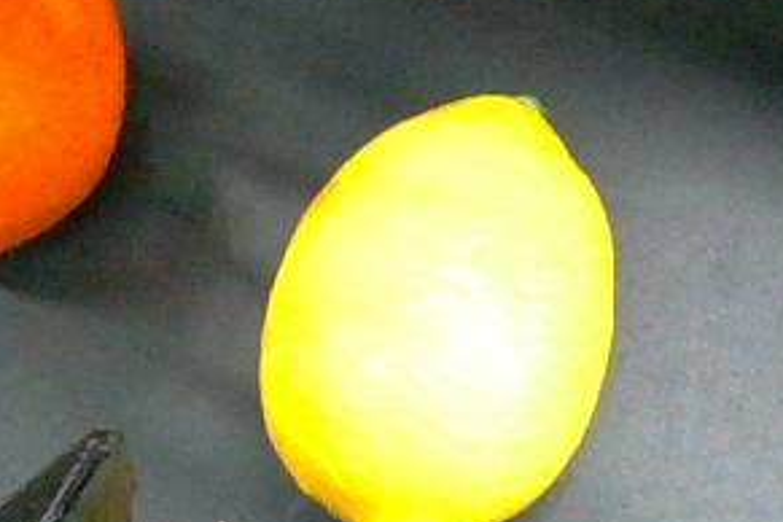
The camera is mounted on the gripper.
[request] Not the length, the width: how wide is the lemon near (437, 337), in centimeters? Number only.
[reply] 7
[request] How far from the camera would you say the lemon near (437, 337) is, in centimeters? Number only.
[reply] 18
